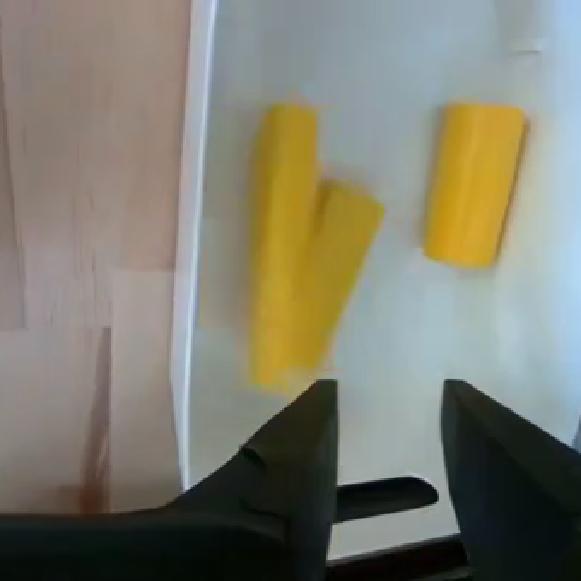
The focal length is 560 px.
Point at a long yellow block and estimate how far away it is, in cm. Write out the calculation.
Position in the image: (349, 219)
Endpoints: (309, 370), (357, 190)
Apparent size = √((357 − 309)² + (370 − 190)²) = 186 px
True size ≈ 8.0 cm
Depth = focal length × true size / apparent size = 560 × 8.0 / 186 = 24.1 cm
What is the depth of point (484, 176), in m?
0.22
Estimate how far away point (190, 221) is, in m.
0.21
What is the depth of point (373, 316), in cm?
25.3
